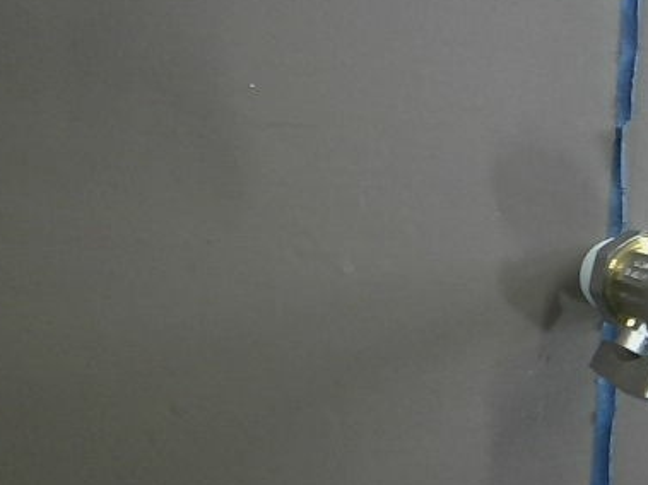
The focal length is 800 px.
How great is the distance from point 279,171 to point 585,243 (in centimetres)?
13.2

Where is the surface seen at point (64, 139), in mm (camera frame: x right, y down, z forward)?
(-96, -39, 306)

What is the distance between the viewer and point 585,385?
33.4 centimetres

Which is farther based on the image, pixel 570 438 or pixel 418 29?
pixel 570 438

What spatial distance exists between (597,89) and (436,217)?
0.288 ft

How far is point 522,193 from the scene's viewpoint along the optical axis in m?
0.324

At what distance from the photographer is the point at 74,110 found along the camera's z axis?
0.306 meters

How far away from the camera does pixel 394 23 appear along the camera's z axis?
0.313 meters

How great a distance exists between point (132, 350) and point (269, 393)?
0.179 feet

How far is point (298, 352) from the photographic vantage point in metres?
0.322

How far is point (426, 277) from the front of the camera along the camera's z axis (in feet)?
1.061

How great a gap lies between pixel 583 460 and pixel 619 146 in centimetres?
13.6

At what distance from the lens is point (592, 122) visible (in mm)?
324

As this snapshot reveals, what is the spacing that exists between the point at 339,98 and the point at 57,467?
176 mm

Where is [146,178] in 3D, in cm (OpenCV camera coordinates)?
(-6.7, -2.5, 31.0)

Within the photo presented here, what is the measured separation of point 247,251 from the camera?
316 millimetres

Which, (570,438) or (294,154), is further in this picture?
(570,438)

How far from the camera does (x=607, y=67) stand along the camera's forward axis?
0.322 meters

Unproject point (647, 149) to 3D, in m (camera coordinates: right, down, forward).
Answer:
(0.138, -0.040, 0.327)

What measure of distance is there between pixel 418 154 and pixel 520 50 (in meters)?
0.061

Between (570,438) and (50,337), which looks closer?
(50,337)
